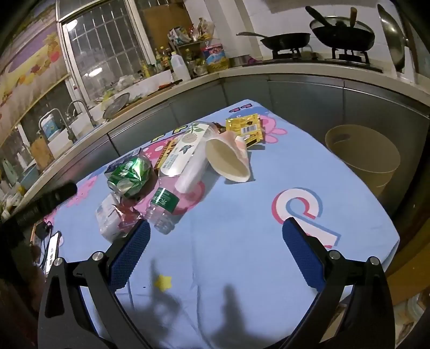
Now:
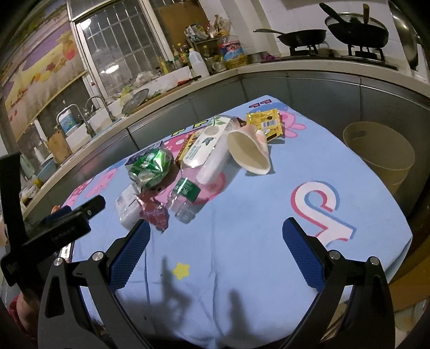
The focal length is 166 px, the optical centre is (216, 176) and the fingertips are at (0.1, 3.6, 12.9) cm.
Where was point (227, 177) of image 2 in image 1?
[206, 186]
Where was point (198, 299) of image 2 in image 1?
[182, 310]
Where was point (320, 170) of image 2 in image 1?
[302, 176]
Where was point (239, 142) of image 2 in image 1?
[217, 149]
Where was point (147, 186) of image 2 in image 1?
[126, 196]
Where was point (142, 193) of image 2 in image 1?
[121, 203]
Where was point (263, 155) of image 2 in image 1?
[242, 162]
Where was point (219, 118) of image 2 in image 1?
[197, 124]
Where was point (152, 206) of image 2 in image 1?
[131, 217]
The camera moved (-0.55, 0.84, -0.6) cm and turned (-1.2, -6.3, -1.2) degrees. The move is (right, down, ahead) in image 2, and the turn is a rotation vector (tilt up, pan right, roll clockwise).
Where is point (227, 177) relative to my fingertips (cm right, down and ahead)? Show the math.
Same point in image 1: (206, 186)
Lens distortion: small
With the camera's turn undone = (206, 186) rotated by (1.2, 6.3, 1.2) degrees = (224, 182)
Parallax in y = 182 - 177 = 5 px, too small to triangulate
Depth by eye ~ 30.3 cm
Right of the camera = (x - centre x) * depth / focal length = (227 - 216) * 30.3 / 166 = 2.0 cm
Down from the camera = (y - centre y) * depth / focal length = (177 - 176) * 30.3 / 166 = 0.2 cm
Offset = (right, down, depth) - fingertips = (2.0, 0.2, 30.3) - (0.1, 3.6, 12.9) = (1.9, -3.4, 17.4) cm
Between the fingers? no
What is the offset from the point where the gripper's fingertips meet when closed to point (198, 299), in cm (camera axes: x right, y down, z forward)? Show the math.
Same point in image 1: (182, 310)
Lens distortion: too large to triangulate
Depth by eye ~ 16.2 cm
Right of the camera ~ -2.2 cm
Down from the camera ~ 15.2 cm
Offset = (right, down, depth) - fingertips = (-2.2, 15.2, 16.2) - (0.1, 3.6, 12.9) = (-2.3, 11.6, 3.3) cm
Between the fingers? no
